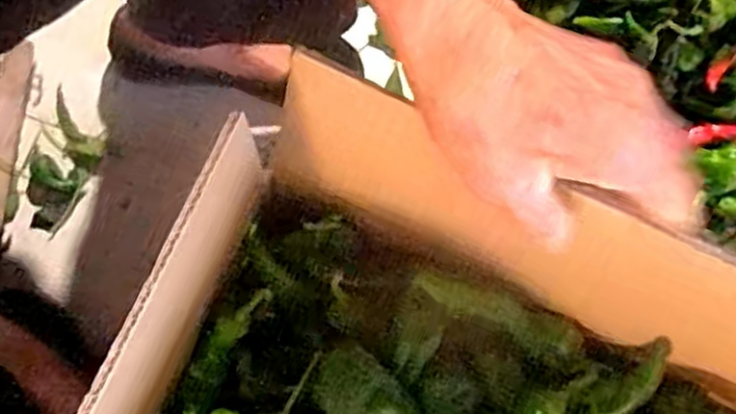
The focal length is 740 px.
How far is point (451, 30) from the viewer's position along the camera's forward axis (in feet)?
0.852

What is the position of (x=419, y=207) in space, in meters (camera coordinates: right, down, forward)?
(0.024, 0.001, 0.364)

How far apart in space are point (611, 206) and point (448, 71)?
97 millimetres

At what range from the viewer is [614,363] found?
0.386 m

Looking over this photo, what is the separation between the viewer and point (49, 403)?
1.756 feet

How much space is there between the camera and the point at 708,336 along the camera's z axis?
13.89 inches

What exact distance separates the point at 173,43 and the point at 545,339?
39.9 centimetres

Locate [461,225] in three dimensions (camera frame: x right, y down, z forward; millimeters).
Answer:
(44, 9, 360)

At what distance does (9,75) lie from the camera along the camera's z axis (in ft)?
2.242

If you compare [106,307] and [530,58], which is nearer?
[530,58]

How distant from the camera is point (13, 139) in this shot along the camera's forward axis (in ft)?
2.205

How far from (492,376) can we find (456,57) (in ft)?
0.598

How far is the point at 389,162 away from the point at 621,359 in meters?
0.160

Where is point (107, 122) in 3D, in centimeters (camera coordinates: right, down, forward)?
(-24.7, -7.9, 68.9)

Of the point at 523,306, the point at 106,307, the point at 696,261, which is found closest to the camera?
the point at 696,261

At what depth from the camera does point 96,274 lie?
0.659m

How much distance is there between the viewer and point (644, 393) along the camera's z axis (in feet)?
1.173

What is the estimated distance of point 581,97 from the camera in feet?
0.879

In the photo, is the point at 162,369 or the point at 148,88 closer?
the point at 162,369

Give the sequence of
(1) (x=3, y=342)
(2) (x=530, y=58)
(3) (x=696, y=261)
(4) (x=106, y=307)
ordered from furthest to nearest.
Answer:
1. (4) (x=106, y=307)
2. (1) (x=3, y=342)
3. (3) (x=696, y=261)
4. (2) (x=530, y=58)

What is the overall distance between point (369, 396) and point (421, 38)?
6.65 inches

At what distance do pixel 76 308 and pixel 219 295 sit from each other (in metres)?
0.303

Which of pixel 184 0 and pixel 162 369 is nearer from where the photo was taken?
pixel 162 369
